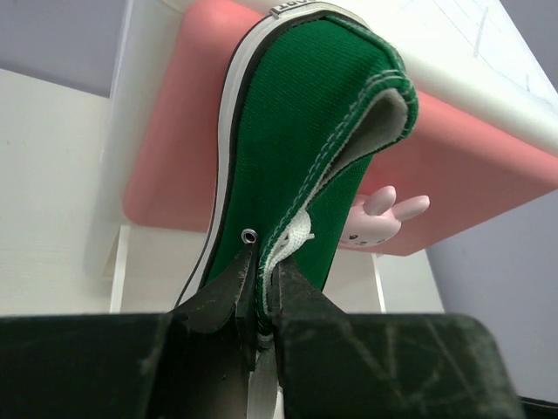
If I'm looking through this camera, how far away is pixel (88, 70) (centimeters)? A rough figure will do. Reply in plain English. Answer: Measured from the camera, pixel (88, 70) is 56 centimeters away.
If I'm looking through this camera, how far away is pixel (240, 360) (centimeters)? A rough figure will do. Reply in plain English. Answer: The camera is separated from pixel (240, 360) by 8 centimeters.
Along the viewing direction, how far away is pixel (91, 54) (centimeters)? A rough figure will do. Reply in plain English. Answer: The estimated depth of pixel (91, 54) from the camera is 54 centimeters.
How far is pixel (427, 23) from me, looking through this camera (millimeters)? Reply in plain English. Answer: From where the picture was taken, pixel (427, 23) is about 199 millimeters away.
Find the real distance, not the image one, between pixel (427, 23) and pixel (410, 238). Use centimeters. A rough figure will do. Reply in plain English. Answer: Going straight from pixel (427, 23) to pixel (410, 238) covers 20 centimeters.
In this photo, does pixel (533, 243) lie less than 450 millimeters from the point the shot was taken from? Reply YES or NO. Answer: NO
